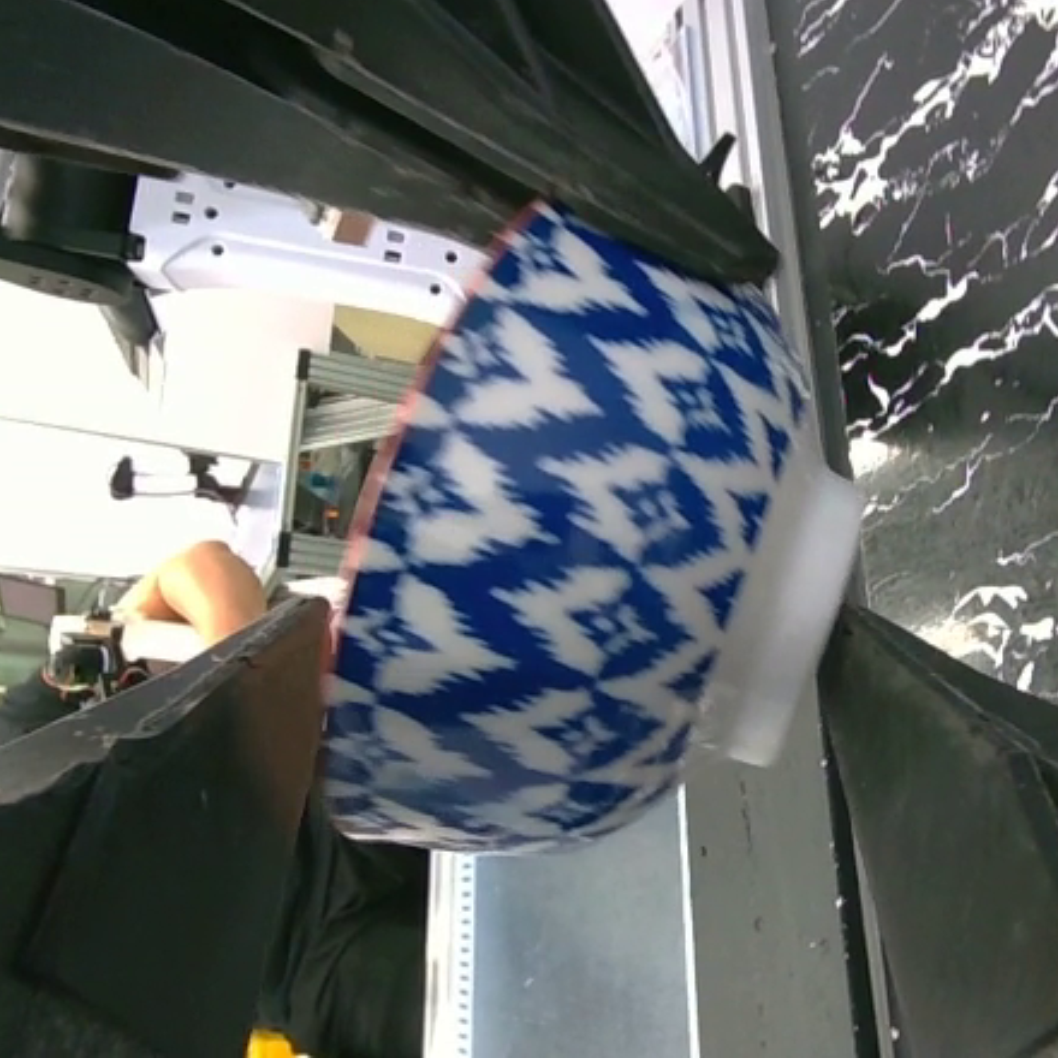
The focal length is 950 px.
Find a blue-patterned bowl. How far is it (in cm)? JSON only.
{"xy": [604, 510], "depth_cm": 11.3}
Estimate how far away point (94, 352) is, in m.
2.210
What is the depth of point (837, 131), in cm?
52.1
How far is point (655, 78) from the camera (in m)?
0.732
